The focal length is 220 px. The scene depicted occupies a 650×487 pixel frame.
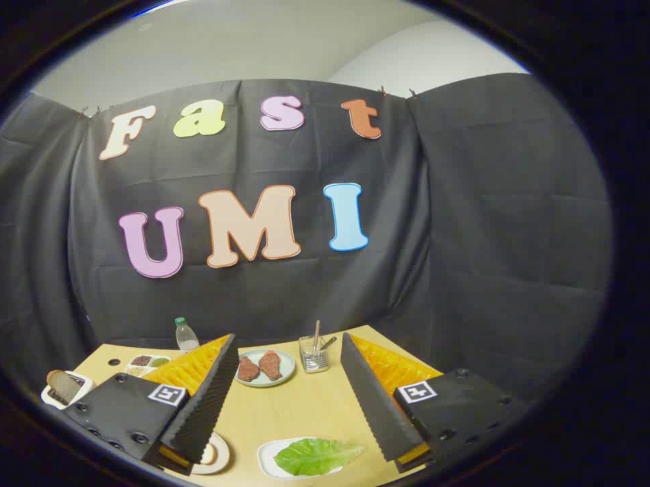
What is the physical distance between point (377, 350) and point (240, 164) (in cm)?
82.6

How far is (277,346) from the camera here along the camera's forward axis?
0.729 m

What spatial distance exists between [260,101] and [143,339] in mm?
1307

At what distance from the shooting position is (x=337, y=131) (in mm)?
831

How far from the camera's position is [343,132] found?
83.9cm

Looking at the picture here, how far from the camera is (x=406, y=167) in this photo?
86.7 centimetres

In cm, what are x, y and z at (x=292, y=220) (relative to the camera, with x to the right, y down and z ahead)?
(-12.0, -9.7, 81.5)

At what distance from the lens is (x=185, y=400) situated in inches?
2.01

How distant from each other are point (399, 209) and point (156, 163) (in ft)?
3.316

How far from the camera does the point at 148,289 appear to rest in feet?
2.189

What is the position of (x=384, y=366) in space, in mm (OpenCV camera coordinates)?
(34, 73, 96)

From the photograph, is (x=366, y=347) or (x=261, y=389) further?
(x=261, y=389)

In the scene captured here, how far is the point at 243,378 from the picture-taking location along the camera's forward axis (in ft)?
1.592

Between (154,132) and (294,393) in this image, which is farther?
(154,132)

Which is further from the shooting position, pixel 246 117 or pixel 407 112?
pixel 407 112

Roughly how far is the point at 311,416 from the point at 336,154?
994mm

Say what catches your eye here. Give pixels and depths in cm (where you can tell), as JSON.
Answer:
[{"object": "desk", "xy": [297, 412], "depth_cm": 37.4}, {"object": "plate", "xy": [214, 454]}, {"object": "slice", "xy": [63, 385]}, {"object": "white tray", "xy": [267, 457]}]

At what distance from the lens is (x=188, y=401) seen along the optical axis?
5.2cm
